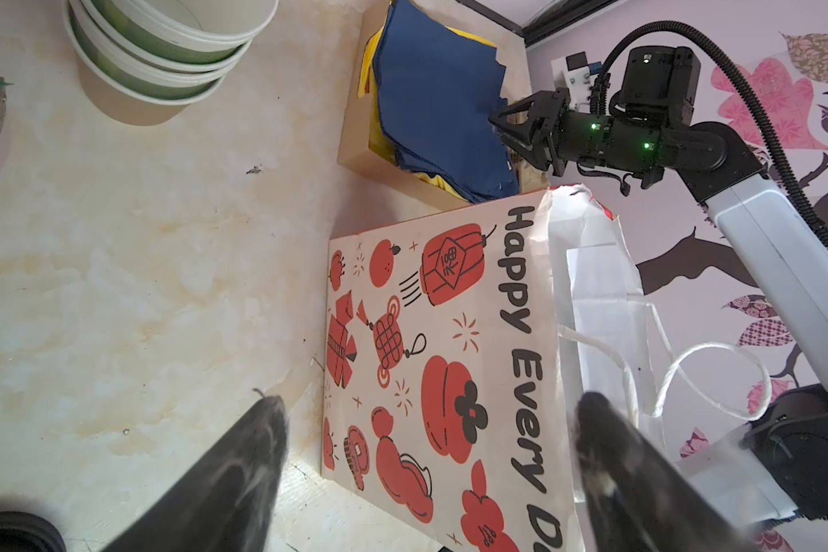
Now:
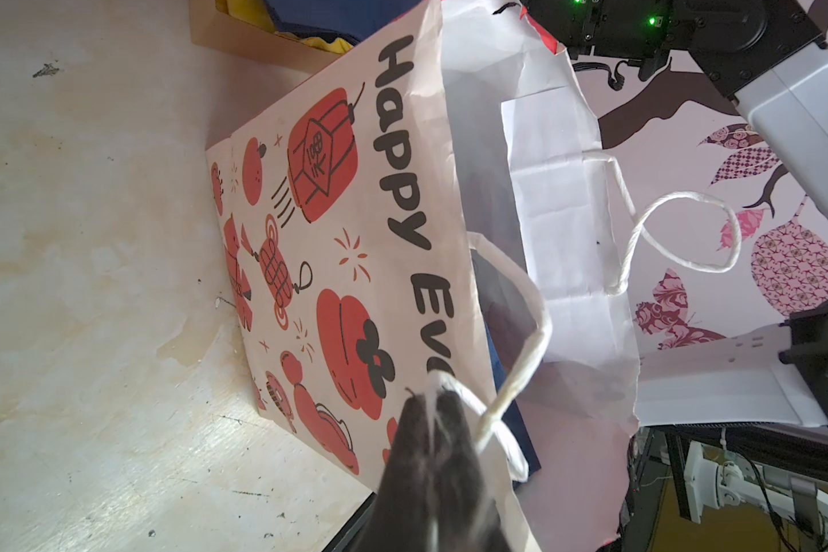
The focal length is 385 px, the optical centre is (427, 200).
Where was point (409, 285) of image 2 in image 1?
[510, 356]
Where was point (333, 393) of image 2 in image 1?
[423, 442]
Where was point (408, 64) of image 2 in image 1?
[530, 221]
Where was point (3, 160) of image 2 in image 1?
[216, 225]
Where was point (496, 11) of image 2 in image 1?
[572, 193]
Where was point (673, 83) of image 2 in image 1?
[697, 249]
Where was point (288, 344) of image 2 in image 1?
[384, 400]
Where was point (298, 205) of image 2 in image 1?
[425, 292]
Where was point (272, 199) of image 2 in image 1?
[400, 285]
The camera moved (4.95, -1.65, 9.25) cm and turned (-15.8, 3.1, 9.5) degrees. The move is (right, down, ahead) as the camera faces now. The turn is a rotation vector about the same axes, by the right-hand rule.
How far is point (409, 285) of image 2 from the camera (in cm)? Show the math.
In image 1: (510, 356)
Lens distortion: small, but non-square pixels can throw off triangulation
Estimated depth ≈ 13.3 cm
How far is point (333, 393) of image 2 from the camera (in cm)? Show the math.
In image 1: (423, 442)
Lens distortion: small, but non-square pixels can throw off triangulation
Estimated depth ≈ 19.4 cm
